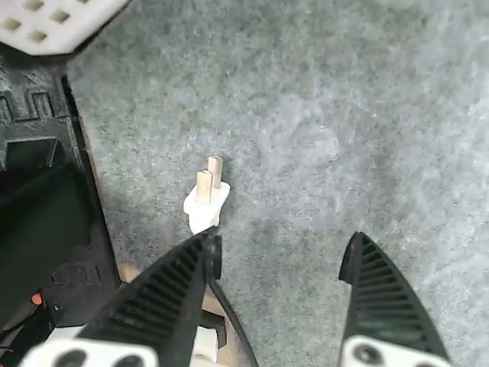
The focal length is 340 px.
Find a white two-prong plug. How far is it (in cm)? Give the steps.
Pixel: (204, 202)
Endpoints: (192, 190), (224, 201)
Apparent span = √((224 − 192)² + (201 − 190)²) = 34 px
Real span ≈ 1.6 cm
Depth = focal length × real span / apparent span = 340 × 1.6 / 34 = 16.0 cm
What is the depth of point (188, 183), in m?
0.160
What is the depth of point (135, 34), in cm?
13.7
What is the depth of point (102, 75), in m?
0.142
